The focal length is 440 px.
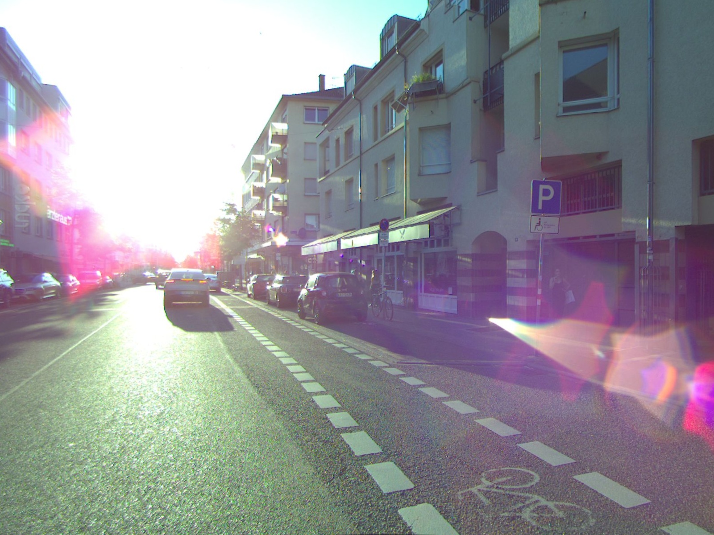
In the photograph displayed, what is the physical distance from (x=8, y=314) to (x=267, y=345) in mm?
11647

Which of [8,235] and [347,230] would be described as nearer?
[347,230]

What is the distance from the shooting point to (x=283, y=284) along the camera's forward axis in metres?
19.7

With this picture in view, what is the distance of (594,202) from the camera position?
36.0 feet

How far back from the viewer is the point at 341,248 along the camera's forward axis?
25733 millimetres

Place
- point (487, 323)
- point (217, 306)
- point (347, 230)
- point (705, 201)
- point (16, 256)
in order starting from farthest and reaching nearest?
point (16, 256) → point (347, 230) → point (217, 306) → point (487, 323) → point (705, 201)

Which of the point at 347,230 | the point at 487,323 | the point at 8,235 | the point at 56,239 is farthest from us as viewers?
the point at 56,239

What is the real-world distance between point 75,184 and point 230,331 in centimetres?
3173

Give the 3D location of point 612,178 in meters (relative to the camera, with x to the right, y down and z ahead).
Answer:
(6.39, -2.15, 10.62)

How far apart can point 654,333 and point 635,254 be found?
1559mm

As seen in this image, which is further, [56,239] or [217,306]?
[56,239]

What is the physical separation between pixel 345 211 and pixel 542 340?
17.1 meters

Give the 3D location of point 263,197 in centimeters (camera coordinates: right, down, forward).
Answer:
(-1052, -762, 5042)

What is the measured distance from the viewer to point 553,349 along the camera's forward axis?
26.5 feet

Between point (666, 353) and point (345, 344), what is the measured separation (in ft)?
19.8

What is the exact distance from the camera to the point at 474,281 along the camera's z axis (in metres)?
14.1

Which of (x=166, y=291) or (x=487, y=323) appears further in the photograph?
(x=166, y=291)

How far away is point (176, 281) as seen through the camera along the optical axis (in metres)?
18.7

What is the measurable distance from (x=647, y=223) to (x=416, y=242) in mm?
9787

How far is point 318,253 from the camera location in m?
30.1

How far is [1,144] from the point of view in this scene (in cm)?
3157

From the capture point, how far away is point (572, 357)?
24.4ft

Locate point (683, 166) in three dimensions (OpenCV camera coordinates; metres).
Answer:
(6.03, -1.79, 7.74)
